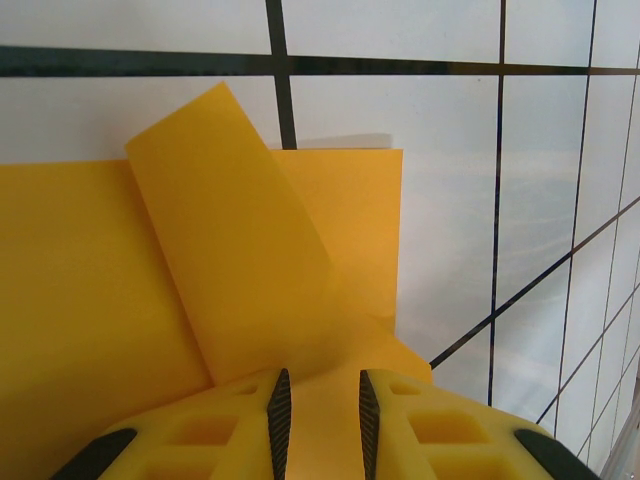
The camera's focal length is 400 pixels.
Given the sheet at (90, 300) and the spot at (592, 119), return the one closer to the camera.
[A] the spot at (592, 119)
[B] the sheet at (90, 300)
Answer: B
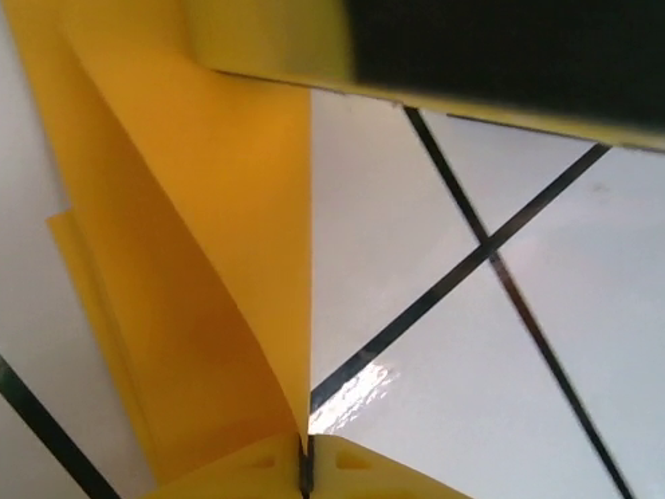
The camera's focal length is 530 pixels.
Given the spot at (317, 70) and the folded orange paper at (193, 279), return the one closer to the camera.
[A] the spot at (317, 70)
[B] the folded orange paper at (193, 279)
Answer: A
